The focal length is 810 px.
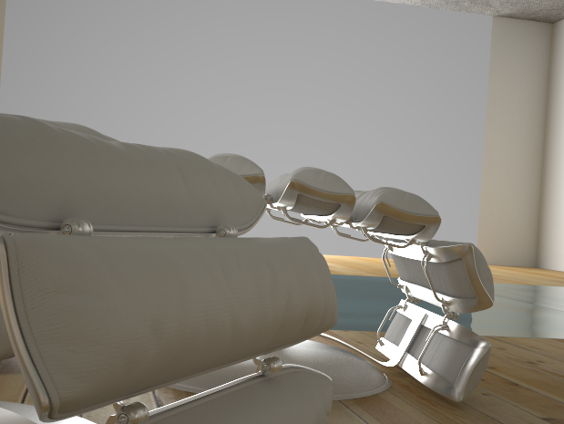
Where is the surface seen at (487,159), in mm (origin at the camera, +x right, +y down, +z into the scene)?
(2031, -520, 7979)

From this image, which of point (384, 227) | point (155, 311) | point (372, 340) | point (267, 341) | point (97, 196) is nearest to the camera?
point (155, 311)

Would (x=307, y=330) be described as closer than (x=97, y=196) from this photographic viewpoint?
No

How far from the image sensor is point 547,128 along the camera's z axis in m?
8.08

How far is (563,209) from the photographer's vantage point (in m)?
7.70

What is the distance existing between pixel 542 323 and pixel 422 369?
1.60m

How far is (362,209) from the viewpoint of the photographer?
154cm

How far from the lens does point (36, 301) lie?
53 centimetres

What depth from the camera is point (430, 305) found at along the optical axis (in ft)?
11.1

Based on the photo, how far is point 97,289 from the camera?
550mm

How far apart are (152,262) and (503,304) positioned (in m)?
3.28

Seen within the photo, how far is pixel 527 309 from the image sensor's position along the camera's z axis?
11.5ft

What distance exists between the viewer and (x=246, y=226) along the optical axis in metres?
1.01

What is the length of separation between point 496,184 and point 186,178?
24.5ft

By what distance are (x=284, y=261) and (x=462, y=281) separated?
0.72 m

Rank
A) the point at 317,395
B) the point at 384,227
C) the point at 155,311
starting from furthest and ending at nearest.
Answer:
the point at 384,227
the point at 317,395
the point at 155,311

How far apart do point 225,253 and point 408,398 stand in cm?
88

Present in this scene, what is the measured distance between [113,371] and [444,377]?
1049 millimetres

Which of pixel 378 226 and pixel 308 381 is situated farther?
pixel 378 226

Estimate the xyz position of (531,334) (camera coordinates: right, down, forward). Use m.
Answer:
(0.81, 0.40, 2.64)

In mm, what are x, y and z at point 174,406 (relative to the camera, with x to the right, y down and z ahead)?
(-97, 176, 731)

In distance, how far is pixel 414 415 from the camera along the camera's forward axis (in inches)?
54.7

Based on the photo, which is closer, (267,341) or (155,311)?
(155,311)
